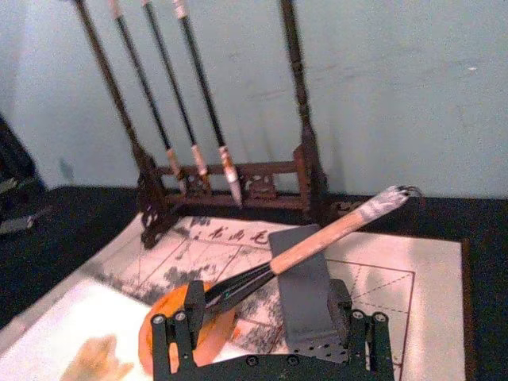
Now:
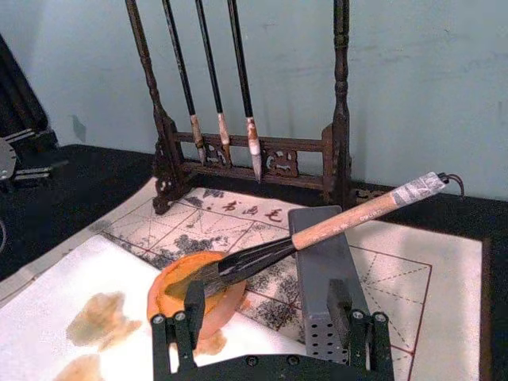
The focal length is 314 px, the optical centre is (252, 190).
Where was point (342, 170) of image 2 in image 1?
[317, 188]
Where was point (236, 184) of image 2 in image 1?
[220, 210]
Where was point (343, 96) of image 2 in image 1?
[307, 118]
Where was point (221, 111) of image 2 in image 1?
[195, 143]
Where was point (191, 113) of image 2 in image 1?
[167, 147]
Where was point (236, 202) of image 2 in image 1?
[222, 228]
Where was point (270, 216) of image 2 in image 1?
[256, 239]
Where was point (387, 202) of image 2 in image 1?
[355, 219]
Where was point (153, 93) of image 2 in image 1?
[130, 132]
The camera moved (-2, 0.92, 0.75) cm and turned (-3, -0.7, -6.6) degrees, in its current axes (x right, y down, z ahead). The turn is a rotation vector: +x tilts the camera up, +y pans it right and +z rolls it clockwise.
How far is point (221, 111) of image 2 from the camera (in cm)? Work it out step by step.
Match in image 1: (195, 143)
Lens distortion: small
Without the rotation = (195, 143) rotated by (3, 0.7, 6.6) degrees = (205, 120)
Parallax in x = 205 - 221 = -16 px
Pixels from centre = 205 - 252 = -47 px
Depth = (focal length * move right - pixels from centre * move ahead) / parallax = (314 * (-2) - (-47) * 0.75) / (-16) = (-628 - (-35.25)) / (-16) = -592.75 / (-16) = 37.0 cm
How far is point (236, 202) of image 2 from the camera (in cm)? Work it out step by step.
Match in image 1: (222, 228)
Lens distortion: small
Without the rotation = (222, 228) rotated by (3, 0.7, 6.6) degrees = (223, 208)
Parallax in x = 223 - 236 = -13 px
Pixels from centre = 223 - 252 = -29 px
Depth = (focal length * move right - pixels from centre * move ahead) / parallax = (314 * (-2) - (-29) * 0.75) / (-13) = (-628 - (-21.75)) / (-13) = -606.25 / (-13) = 46.6 cm
